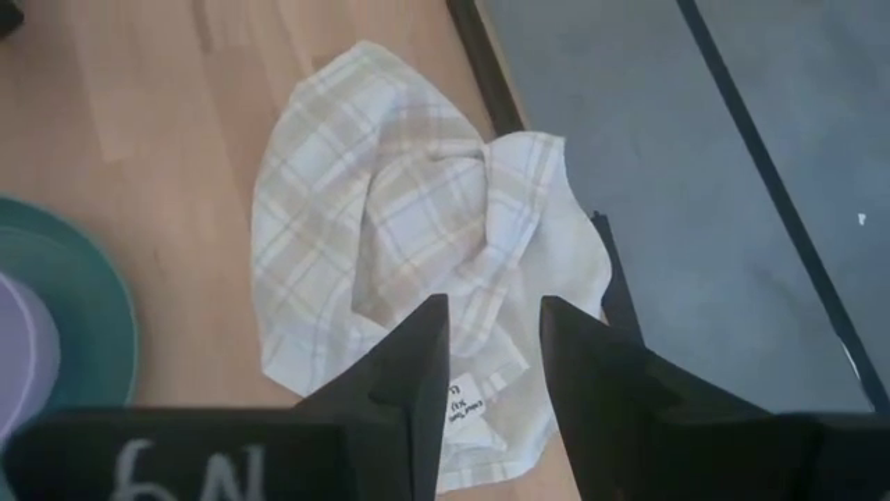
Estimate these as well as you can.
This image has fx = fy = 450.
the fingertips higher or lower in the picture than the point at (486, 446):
Higher
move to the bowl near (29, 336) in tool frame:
Left by 263 mm / down by 89 mm / forward by 141 mm
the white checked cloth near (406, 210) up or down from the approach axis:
Down
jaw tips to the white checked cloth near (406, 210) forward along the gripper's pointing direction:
254 mm
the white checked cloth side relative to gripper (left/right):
Left
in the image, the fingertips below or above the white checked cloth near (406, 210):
Below
